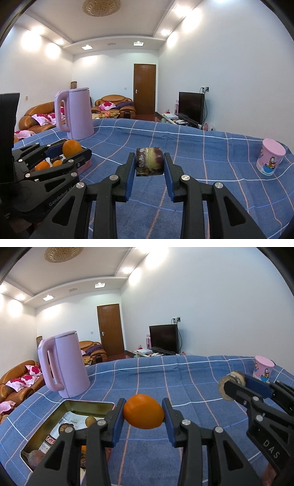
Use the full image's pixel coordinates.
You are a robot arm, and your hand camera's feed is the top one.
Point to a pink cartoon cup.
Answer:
(270, 159)

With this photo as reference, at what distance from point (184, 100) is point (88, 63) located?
4020mm

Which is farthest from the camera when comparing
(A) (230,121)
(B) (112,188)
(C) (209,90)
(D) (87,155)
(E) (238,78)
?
(C) (209,90)

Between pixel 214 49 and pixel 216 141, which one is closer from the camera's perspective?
pixel 216 141

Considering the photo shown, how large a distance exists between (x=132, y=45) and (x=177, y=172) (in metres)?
4.577

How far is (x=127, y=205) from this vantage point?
162 mm

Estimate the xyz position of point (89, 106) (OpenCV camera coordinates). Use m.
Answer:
(-0.257, -0.085, 0.443)

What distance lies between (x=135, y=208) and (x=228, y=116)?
1386 millimetres

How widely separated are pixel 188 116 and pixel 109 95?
306.9cm

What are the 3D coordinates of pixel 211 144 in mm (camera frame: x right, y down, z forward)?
(207, 59, 326)

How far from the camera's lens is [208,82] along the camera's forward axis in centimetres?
142.7

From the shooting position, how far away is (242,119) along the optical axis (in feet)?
2.911

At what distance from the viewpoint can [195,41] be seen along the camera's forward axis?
4.908 ft

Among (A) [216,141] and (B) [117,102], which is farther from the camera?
(B) [117,102]

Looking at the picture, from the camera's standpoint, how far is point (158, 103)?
168.69 inches

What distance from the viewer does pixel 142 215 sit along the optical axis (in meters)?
0.142

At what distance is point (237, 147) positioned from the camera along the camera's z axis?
0.944 feet

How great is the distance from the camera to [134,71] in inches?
157.99
